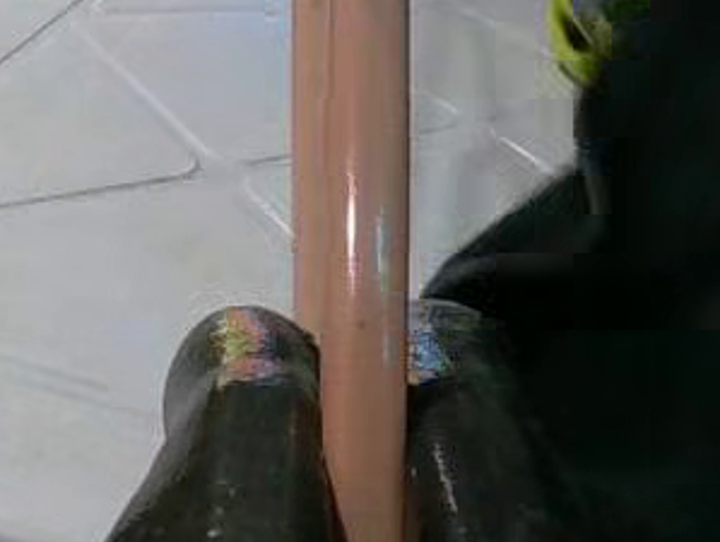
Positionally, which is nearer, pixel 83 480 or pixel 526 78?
pixel 83 480

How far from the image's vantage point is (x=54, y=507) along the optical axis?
13.7cm

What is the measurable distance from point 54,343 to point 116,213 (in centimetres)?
5.2

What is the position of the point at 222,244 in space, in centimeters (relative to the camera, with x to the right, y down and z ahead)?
(-3.0, -0.6, 21.2)

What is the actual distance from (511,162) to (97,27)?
140mm

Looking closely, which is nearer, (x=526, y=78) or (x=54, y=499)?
(x=54, y=499)

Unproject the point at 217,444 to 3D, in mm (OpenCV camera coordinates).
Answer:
(-10, 12, 65)

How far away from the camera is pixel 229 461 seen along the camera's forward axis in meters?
0.063

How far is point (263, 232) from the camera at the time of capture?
0.733 feet

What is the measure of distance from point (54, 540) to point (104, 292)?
60 mm

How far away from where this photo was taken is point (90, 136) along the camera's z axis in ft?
0.788

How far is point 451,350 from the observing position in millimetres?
75

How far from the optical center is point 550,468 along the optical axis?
0.209 feet

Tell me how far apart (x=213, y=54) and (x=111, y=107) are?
0.070 m

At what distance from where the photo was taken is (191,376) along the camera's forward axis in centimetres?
7.7

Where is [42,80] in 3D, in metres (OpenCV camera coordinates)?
(-0.087, -0.053, 0.263)

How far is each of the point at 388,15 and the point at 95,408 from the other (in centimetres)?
9.9

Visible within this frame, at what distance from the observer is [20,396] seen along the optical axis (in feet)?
0.501

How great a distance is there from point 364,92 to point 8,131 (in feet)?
0.581

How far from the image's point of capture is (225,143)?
260 millimetres
